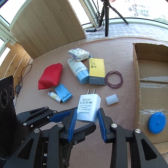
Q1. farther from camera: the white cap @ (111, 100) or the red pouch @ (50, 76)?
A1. The red pouch.

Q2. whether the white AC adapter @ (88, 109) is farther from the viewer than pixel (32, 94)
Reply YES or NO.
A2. NO.

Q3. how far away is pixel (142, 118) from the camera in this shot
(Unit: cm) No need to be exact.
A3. Approximately 13 cm.

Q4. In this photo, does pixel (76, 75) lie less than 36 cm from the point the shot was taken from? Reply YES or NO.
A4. YES.

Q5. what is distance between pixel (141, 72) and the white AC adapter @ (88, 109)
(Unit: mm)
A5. Approximately 175 mm.

